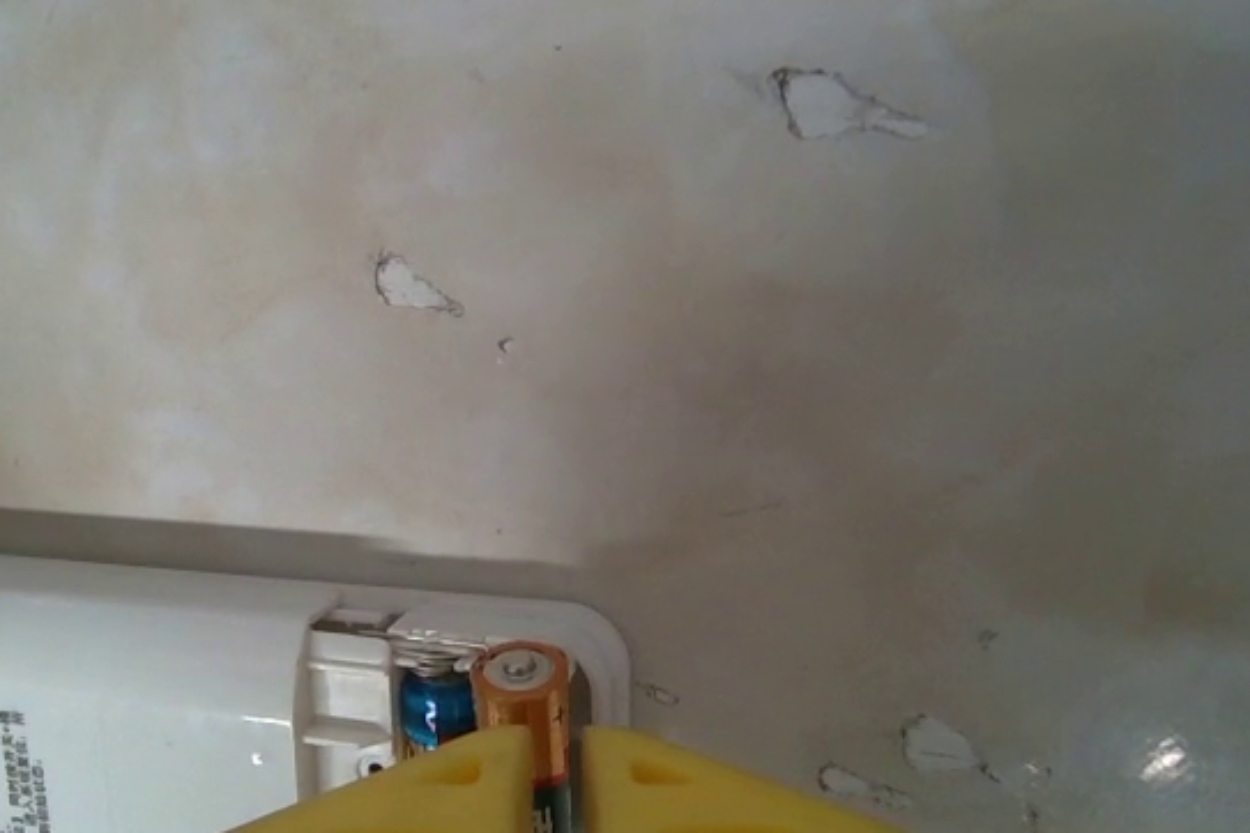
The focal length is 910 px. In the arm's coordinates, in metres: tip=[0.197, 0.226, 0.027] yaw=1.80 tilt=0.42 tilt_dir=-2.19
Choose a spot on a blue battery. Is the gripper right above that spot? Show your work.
Blue battery: pixel (433, 707)
Where the gripper would land: (587, 719)
Offset right in the image ≈ -0.017 m
Offset up in the image ≈ 0.002 m
Image right, in the arm's axes = (cos(yaw), sin(yaw)) = (cos(1.80), sin(1.80)) = (-0.227, 0.974)
Image up, in the arm's axes = (-sin(yaw), cos(yaw)) = (-0.974, -0.227)
Move = offset right × image right + offset up × image up = -0.017 × (-0.227, 0.974) + 0.002 × (-0.974, -0.227) = (0.002, -0.017) m
New position = tip + move = (0.197, 0.226) + (0.002, -0.017) = (0.199, 0.209) m
Distance to move = √(0.002² + (-0.017)²) = 0.017 m
Lined up (within 0.02 m)? 0.017 < 0.02, so yes
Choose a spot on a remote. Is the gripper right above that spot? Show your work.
Remote: pixel (72, 721)
Where the gripper would land: (587, 719)
Offset right in the image ≈ -0.063 m
Offset up in the image ≈ -0.004 m
Image right, in the arm's axes = (cos(yaw), sin(yaw)) = (cos(1.80), sin(1.80)) = (-0.227, 0.974)
Image up, in the arm's axes = (-sin(yaw), cos(yaw)) = (-0.974, -0.227)
Move = offset right × image right + offset up × image up = -0.063 × (-0.227, 0.974) + (-0.004) × (-0.974, -0.227) = (0.018, -0.060) m
New position = tip + move = (0.197, 0.226) + (0.018, -0.060) = (0.215, 0.166) m
Distance to move = √(0.018² + (-0.060)²) = 0.063 m
Lined up (within 0.02 m)? 0.063 ≥ 0.02, so no
